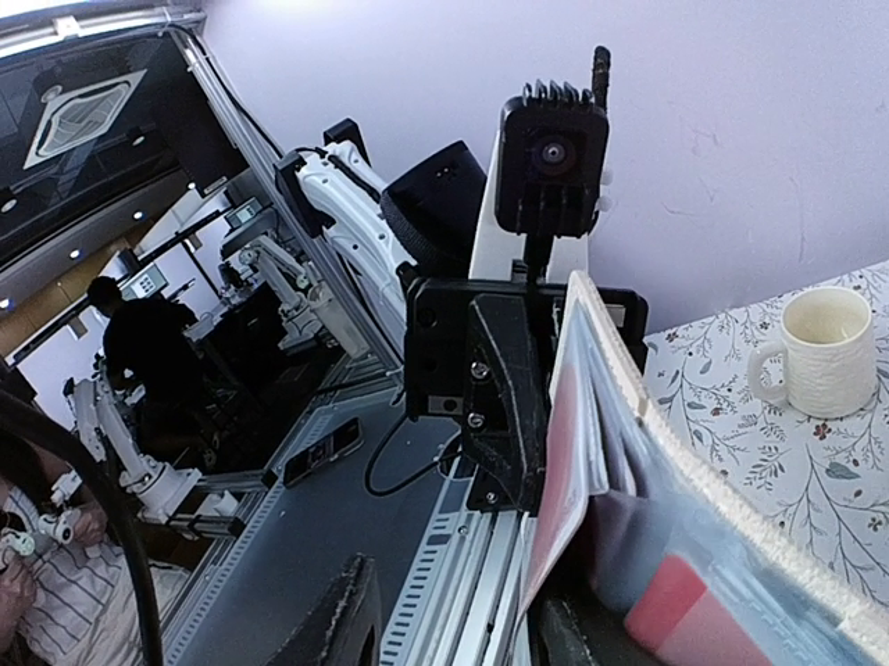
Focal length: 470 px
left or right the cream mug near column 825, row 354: right
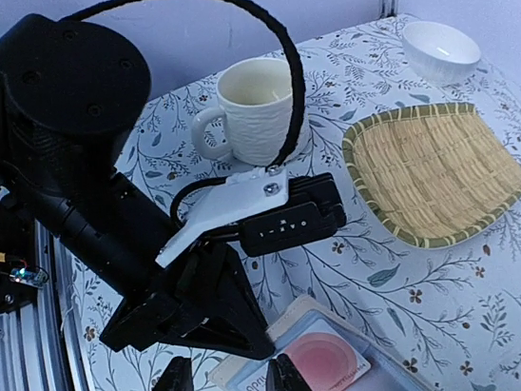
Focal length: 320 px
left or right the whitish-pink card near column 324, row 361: right
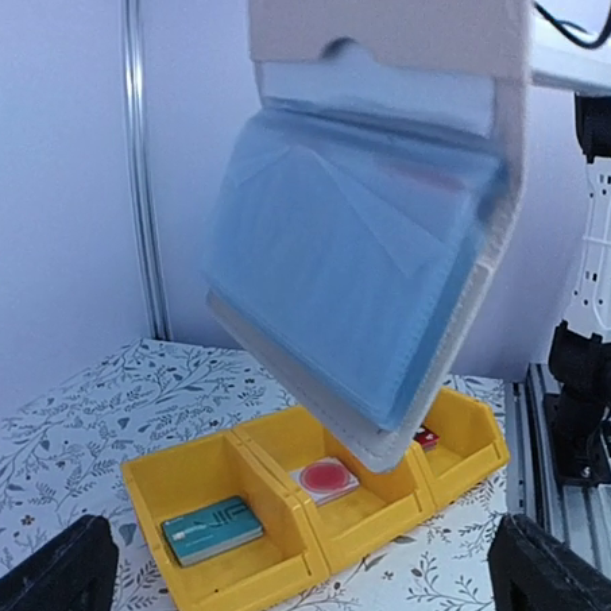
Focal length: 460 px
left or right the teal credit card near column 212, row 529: left
